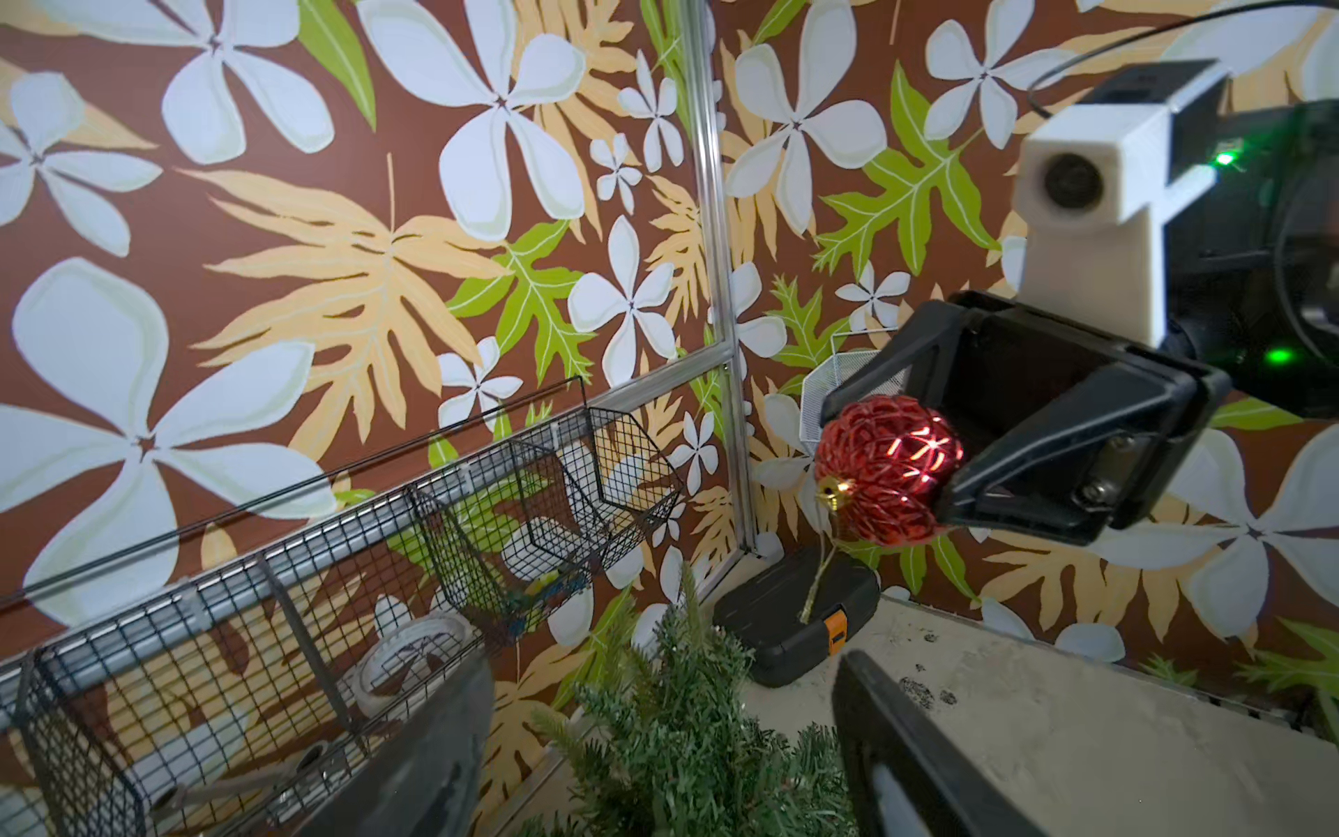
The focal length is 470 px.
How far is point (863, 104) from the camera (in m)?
0.62
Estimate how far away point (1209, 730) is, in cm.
51.8
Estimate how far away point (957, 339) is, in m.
0.21
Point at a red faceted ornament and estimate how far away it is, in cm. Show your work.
Position in the image: (890, 448)
Edge pixels: (859, 537), (909, 396)
Apparent size = sqrt((909 - 859)^2 + (537 - 396)^2) = 150 px
Real size ≈ 5.3 cm
Distance = focal length * real size / apparent size = 470 * 5.3 / 150 = 16.6 cm
